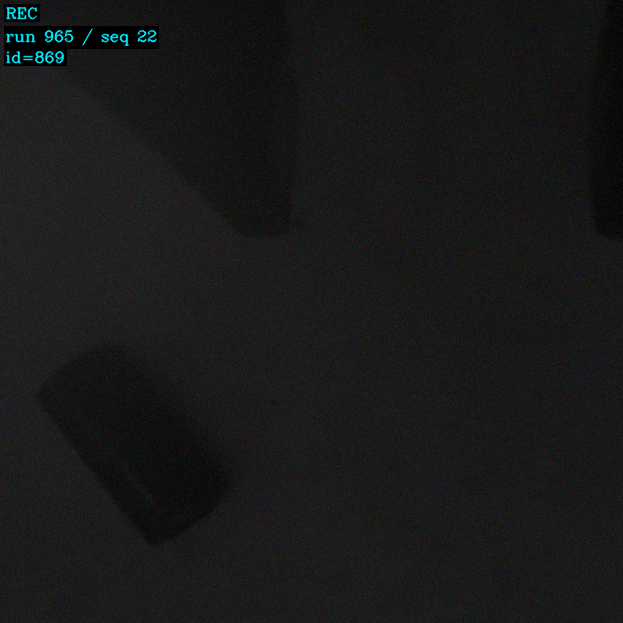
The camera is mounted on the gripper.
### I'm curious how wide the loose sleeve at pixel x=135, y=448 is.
roughly 1.8 cm

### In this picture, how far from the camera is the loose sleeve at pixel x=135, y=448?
roughly 17.5 cm

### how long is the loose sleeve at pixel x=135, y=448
roughly 3.6 cm

